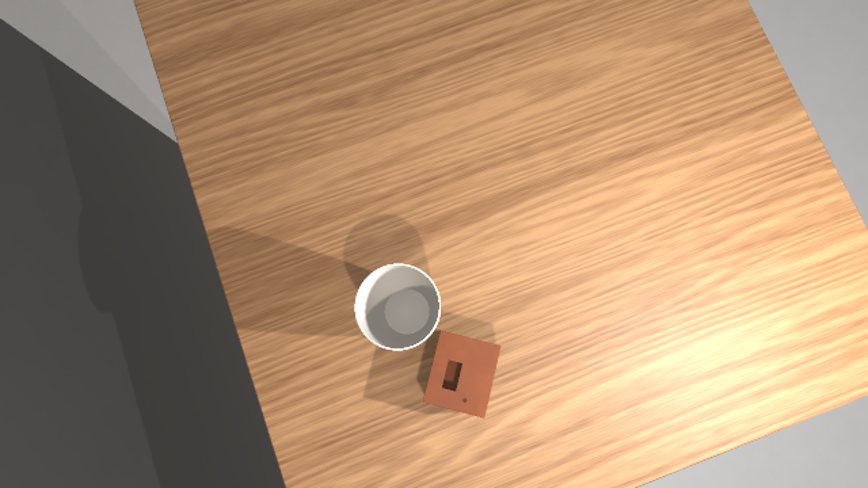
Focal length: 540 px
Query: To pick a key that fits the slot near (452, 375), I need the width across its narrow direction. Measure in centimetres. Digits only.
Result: 2
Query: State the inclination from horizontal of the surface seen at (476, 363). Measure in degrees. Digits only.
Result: 0
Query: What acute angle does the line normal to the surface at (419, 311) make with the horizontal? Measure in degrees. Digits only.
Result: 90
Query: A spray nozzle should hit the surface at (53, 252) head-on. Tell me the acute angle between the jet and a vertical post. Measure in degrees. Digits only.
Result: 90
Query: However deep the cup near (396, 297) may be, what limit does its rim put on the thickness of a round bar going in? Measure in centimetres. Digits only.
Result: 9
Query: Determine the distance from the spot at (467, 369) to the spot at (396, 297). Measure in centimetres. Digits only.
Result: 14
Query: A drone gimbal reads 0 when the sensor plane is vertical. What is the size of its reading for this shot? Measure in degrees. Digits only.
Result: 81
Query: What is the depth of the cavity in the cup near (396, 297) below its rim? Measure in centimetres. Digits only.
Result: 14
